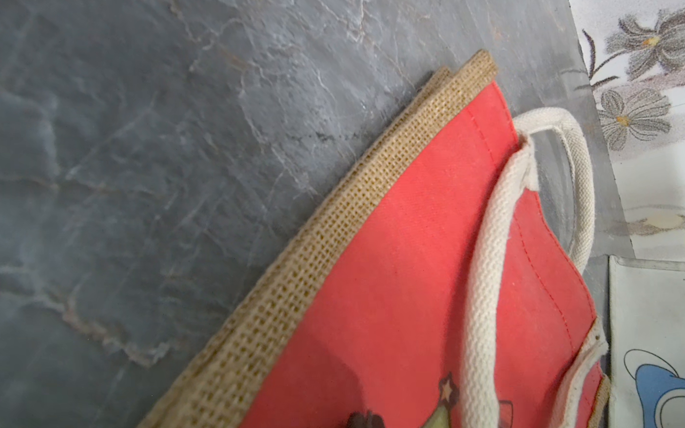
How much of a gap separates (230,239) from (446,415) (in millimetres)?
94

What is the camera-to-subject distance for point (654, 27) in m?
0.378

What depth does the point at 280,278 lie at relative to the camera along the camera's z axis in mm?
83

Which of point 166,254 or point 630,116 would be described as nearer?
point 166,254

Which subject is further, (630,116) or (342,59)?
(630,116)

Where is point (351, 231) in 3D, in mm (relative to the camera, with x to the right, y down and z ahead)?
(3, 5, 97)

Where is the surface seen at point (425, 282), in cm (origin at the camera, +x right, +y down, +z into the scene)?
(3.0, 2.3, 11.7)

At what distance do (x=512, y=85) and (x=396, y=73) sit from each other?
0.439ft

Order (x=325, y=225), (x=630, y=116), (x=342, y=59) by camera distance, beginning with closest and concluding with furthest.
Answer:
1. (x=325, y=225)
2. (x=342, y=59)
3. (x=630, y=116)

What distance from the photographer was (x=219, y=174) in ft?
0.277

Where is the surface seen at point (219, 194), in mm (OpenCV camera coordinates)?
(-31, -5, 85)

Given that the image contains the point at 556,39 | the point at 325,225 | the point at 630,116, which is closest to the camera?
the point at 325,225

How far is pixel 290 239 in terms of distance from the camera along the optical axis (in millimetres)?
96

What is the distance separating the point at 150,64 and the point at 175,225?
0.114 feet

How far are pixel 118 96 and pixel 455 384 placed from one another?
13.2 centimetres

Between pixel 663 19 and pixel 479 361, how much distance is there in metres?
0.511

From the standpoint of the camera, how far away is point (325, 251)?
9.1 centimetres

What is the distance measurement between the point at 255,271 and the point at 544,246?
0.167 m

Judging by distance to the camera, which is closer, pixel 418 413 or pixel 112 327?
pixel 112 327

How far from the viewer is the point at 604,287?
386mm

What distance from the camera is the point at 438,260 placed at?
0.122 m

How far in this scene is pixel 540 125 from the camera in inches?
7.53

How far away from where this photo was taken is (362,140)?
4.65 inches
